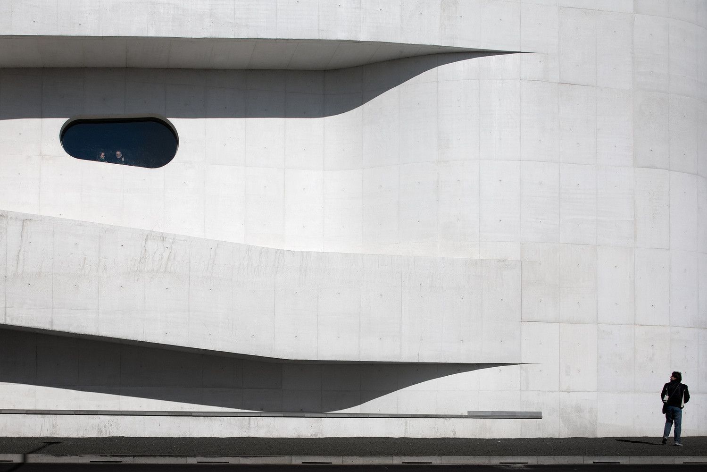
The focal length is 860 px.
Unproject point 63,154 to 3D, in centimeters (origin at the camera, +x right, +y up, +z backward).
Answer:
(-650, 183, -1930)

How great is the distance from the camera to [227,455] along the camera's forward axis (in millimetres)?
14312

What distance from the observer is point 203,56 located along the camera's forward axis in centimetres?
1927

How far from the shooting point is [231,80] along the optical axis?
20.2m

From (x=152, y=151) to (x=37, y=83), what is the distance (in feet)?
9.61

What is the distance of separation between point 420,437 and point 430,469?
437 centimetres

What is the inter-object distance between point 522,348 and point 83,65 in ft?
38.3

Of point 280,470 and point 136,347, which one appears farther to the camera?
point 136,347

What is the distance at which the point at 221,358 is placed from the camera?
19.3 metres

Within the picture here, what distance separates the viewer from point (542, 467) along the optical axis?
14.0 metres

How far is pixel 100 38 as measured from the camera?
17969mm

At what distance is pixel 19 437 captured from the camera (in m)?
17.0

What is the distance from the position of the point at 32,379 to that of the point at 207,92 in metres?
7.52

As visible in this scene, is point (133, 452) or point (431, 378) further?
point (431, 378)

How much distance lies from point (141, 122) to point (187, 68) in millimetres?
1644

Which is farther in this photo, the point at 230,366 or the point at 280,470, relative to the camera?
the point at 230,366

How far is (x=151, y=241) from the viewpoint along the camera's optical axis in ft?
56.4

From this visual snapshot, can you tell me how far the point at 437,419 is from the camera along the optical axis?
17953mm

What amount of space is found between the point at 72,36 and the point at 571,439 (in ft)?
43.6

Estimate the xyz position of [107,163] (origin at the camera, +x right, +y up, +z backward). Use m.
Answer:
(-5.59, 1.66, -19.53)

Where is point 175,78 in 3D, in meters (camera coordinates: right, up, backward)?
(-4.15, 3.67, -20.00)
